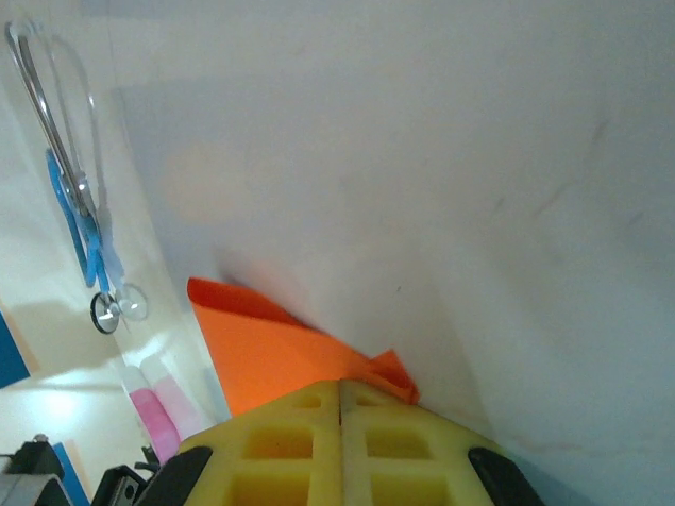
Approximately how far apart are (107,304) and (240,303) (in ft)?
1.265

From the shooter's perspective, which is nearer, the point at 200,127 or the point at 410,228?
the point at 410,228

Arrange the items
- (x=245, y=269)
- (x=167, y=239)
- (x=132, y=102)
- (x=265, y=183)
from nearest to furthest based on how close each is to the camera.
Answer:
(x=265, y=183), (x=245, y=269), (x=132, y=102), (x=167, y=239)

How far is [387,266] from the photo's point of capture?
7.0 cm

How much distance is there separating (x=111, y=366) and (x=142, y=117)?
693 mm

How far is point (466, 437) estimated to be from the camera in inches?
2.63

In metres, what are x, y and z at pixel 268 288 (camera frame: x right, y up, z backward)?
(-0.019, -0.010, -0.113)

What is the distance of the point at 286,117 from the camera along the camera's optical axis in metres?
0.079

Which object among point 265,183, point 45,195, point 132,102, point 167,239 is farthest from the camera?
point 45,195

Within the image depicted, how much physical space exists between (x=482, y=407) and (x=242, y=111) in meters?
0.075

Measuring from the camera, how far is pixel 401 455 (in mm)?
73

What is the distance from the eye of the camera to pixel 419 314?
68 millimetres

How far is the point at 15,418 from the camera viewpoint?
63.7 centimetres

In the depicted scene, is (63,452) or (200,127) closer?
(200,127)

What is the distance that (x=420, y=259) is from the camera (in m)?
0.064

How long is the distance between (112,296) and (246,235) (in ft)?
1.315

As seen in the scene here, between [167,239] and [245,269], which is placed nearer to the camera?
[245,269]

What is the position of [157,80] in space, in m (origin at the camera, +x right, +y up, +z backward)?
(-0.055, 0.053, -0.127)

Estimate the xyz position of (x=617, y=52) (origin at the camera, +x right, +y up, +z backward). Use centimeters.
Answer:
(2.4, 1.7, -3.6)

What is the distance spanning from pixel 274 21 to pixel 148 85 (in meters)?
0.083

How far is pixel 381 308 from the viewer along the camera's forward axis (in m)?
0.076

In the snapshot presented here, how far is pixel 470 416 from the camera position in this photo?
0.067 metres
